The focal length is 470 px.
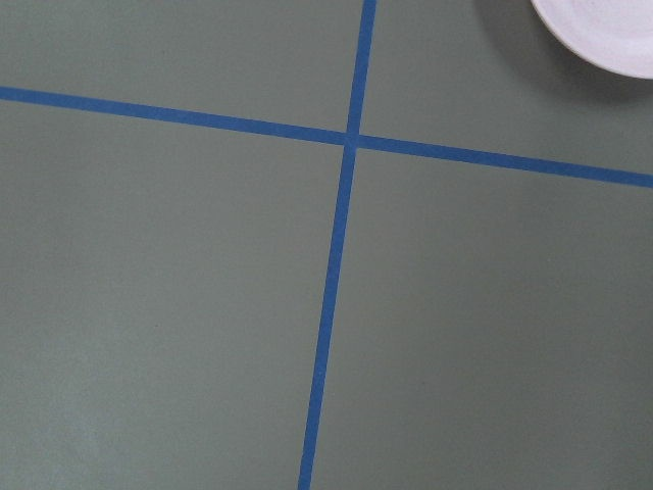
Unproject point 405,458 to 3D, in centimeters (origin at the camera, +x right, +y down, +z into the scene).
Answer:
(6.5, 17.4, 38.9)

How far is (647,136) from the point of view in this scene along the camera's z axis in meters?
0.362

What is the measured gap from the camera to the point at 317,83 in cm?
36.1

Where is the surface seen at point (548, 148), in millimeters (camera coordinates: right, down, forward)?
(171, -76, 364)

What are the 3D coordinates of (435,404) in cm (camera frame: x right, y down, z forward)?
(8.8, 12.8, 38.5)

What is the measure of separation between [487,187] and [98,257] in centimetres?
31.1

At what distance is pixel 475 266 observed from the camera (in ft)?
1.227

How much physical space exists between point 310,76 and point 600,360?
0.322 m

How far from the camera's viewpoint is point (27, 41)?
36.1cm

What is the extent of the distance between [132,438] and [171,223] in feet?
0.595

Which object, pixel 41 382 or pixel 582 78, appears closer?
pixel 582 78

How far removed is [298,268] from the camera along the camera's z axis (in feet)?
1.232

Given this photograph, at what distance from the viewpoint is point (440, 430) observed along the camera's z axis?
38.6cm

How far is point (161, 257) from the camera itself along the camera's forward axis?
1.233 ft

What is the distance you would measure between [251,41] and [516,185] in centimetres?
23.1

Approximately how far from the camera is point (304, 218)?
372 mm

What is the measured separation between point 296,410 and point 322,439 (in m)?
0.032

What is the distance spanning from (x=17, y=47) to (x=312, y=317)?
1.014ft

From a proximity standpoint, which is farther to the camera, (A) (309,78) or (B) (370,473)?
(B) (370,473)

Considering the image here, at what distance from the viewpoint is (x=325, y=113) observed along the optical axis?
36.3cm
